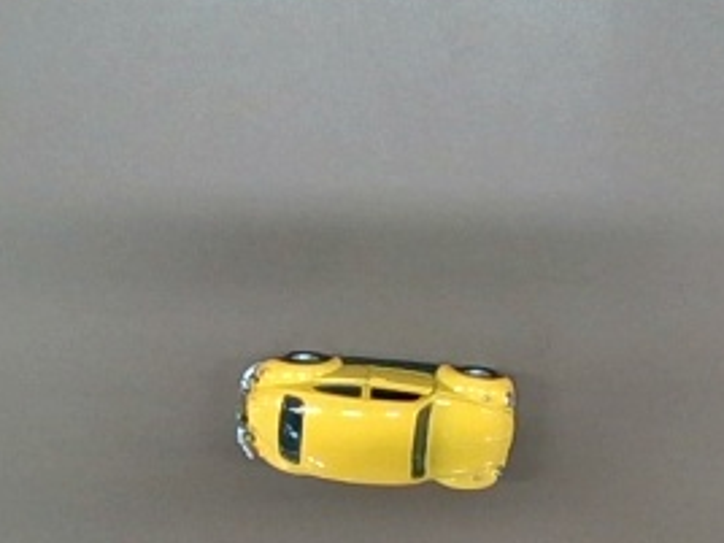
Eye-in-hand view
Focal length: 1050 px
Q: How wide must the gripper open to fit around the yellow beetle car? Reply in plain English.
A: roughly 4.8 cm
Q: Let me know the depth of the yellow beetle car. Reply in plain English.
A: Maybe 39.0 cm.
Q: Tell me how long the yellow beetle car is, end to end. Reply in plain English.
A: It comes to about 10.8 cm.
